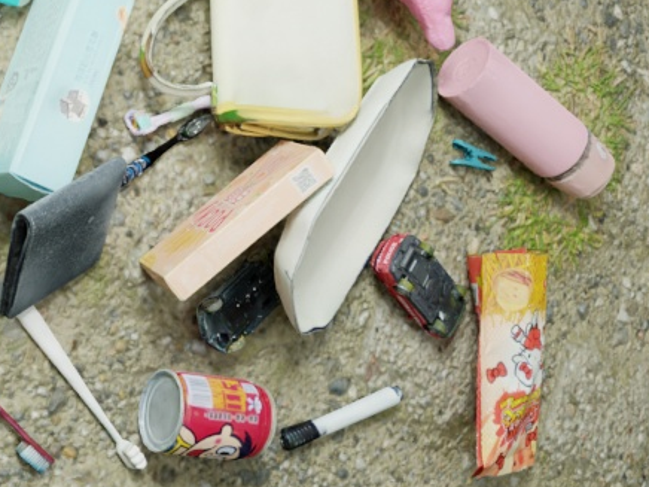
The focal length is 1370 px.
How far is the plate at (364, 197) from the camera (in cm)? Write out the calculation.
Opposite edges: (430, 62), (286, 313)
Real size parallel to the image plane ≈ 24.3 cm
Size in the image = √((430 − 286)² + (313 − 62)²) = 289 px
Depth = focal length × real size / size in the image = 1370 × 24.3 / 289 = 115.2 cm
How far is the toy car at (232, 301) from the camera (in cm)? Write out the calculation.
Opposite edges: (200, 338), (273, 268)
Real size parallel to the image plane ≈ 8.3 cm
Size in the image = √((273 − 200)² + (338 − 268)²) = 101 px
Depth = focal length × real size / size in the image = 1370 × 8.3 / 101 = 112.6 cm
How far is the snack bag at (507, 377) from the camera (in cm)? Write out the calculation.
Opposite edges: (507, 251), (513, 471)
Real size parallel to the image plane ≈ 20.5 cm
Size in the image = √((513 − 507)² + (471 − 251)²) = 220 px
Depth = focal length × real size / size in the image = 1370 × 20.5 / 220 = 127.7 cm
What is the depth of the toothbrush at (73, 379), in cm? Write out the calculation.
Opposite edges: (23, 310), (142, 471)
Real size parallel to the image plane ≈ 15.5 cm
Size in the image = √((142 − 23)² + (471 − 310)²) = 200 px
Depth = focal length × real size / size in the image = 1370 × 15.5 / 200 = 106.2 cm
